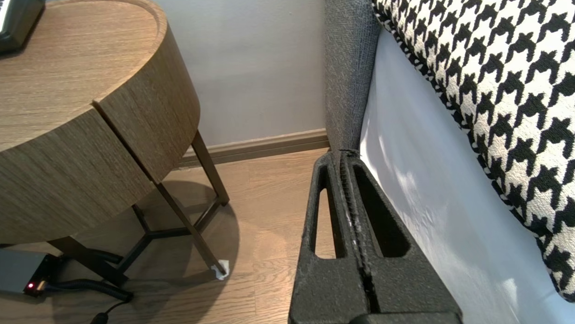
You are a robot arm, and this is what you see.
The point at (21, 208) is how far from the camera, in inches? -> 13.0
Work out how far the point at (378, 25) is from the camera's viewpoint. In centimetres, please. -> 37.4
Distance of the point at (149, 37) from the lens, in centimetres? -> 41.2
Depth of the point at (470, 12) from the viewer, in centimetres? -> 21.7
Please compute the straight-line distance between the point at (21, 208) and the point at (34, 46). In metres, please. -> 0.258
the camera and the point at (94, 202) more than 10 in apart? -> yep
